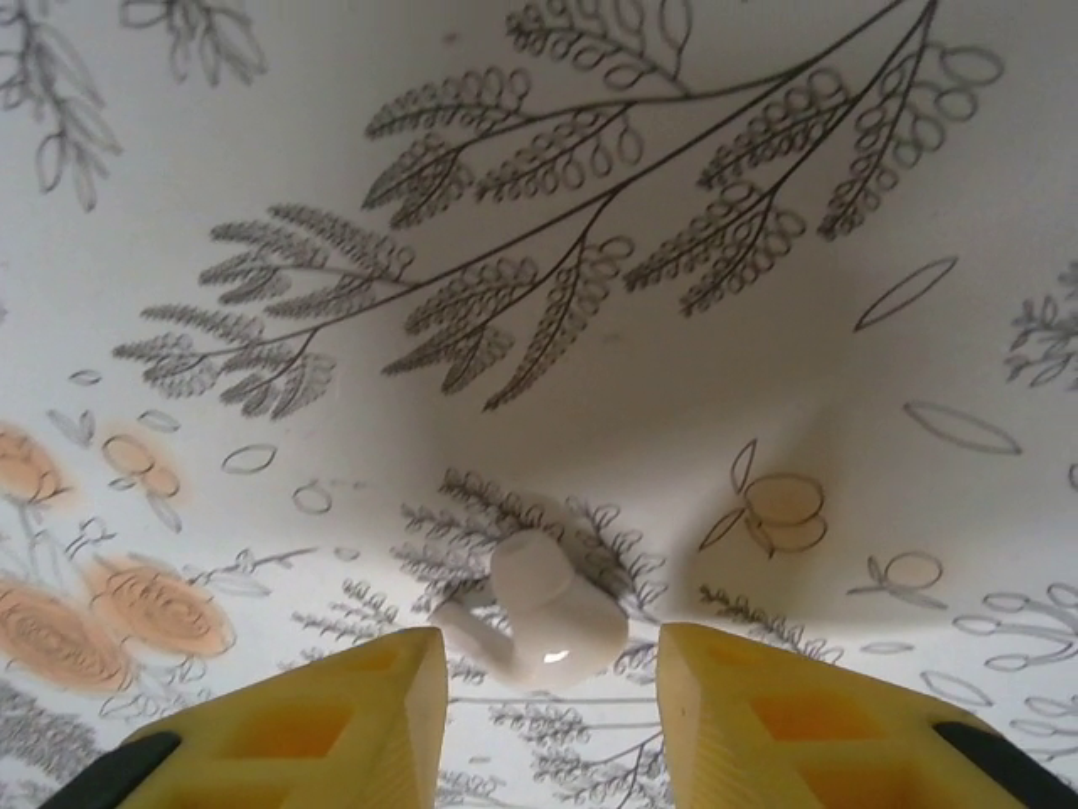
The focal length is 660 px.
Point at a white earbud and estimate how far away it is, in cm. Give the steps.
Location: (548, 616)
Opposite edges: (489, 583), (588, 677)
Size in pixels = sqrt((588 - 489)^2 + (677 - 583)^2) = 137 px
Real size: about 2.0 cm
Depth = focal length * real size / size in pixels = 660 * 2.0 / 137 = 9.6 cm
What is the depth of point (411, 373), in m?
0.085
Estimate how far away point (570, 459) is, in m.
0.087
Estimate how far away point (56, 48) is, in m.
0.071
